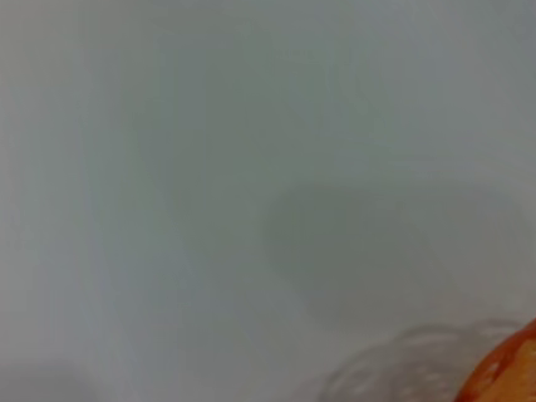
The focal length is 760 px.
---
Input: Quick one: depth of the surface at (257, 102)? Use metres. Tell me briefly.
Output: I'd say 0.267 m.
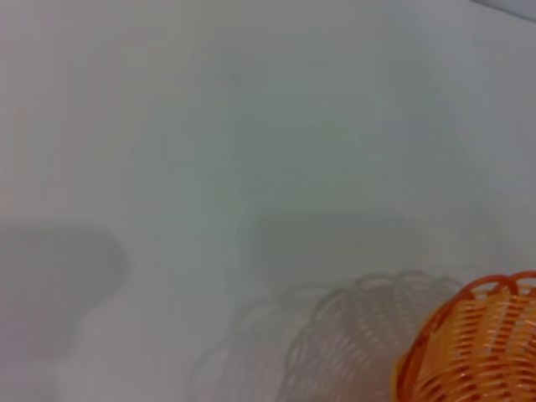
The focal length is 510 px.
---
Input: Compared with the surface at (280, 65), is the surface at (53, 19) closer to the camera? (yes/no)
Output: yes
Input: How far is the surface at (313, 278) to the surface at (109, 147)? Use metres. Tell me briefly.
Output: It's about 0.104 m.
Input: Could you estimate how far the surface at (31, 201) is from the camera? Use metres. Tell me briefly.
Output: 0.183 m or so.
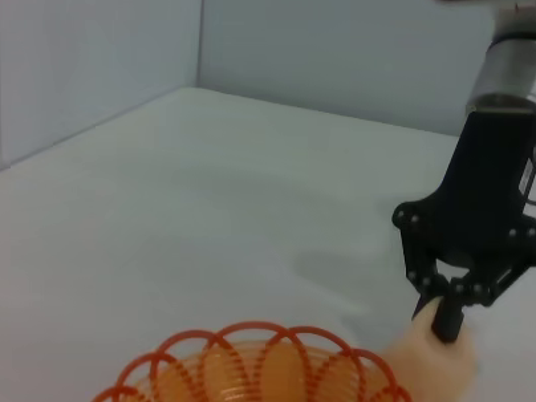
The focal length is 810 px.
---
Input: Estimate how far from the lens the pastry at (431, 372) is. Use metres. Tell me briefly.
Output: About 0.405 m.
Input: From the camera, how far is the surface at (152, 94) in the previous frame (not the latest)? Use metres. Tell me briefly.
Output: Roughly 0.224 m.
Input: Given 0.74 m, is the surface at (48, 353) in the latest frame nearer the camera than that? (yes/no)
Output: yes
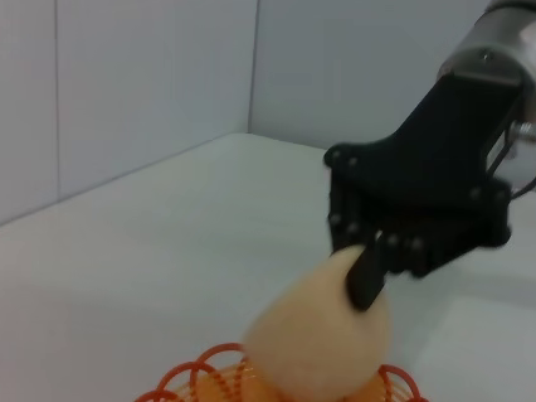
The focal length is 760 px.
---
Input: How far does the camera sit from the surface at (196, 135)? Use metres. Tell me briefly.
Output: 0.848 m or so.
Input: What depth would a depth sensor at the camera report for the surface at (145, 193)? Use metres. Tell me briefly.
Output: Depth: 0.716 m.
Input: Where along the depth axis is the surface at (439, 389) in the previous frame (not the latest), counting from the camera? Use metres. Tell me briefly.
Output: Looks like 0.407 m.
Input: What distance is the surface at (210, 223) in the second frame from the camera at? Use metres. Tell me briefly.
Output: The camera is 0.213 m from the surface at (210, 223) in the second frame.
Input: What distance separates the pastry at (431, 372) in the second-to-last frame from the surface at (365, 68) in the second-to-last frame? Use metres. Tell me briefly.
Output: That's roughly 0.515 m.
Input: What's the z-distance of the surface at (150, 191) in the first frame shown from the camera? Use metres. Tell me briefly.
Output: About 0.236 m from the camera.
